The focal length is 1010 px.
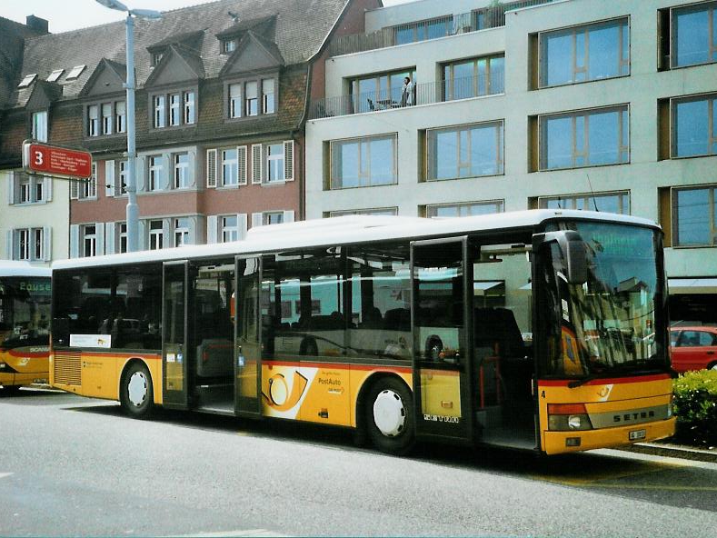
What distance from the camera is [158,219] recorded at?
4865cm

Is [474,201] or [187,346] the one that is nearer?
[187,346]

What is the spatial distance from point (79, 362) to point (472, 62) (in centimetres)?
2747

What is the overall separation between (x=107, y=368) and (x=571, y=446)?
957 cm

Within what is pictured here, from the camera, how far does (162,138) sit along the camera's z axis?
159 feet

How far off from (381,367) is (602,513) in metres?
4.17

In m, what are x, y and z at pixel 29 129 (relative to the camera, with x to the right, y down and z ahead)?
(-17.36, -7.36, 53.40)

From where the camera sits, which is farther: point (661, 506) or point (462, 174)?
point (462, 174)

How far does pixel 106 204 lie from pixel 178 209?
17.2 feet

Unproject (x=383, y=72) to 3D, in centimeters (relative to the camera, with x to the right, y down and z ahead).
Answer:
(110, -853, 4388)

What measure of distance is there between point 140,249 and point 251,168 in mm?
6545

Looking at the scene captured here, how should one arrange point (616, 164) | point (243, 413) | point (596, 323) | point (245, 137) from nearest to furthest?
1. point (596, 323)
2. point (243, 413)
3. point (616, 164)
4. point (245, 137)

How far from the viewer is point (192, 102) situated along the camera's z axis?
1903 inches

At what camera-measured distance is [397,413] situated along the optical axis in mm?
11961

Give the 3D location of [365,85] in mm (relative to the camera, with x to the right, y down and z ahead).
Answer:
(321, -8076, 44625)

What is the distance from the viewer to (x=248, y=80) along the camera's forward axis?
46467 mm

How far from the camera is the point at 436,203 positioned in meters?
41.0

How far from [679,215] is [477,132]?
8696 mm

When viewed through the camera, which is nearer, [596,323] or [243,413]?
[596,323]

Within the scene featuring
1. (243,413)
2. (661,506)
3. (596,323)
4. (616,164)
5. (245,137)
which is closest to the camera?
(661,506)

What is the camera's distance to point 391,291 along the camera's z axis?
1209 cm

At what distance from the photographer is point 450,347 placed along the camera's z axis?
37.0 feet

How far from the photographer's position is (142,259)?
16670mm
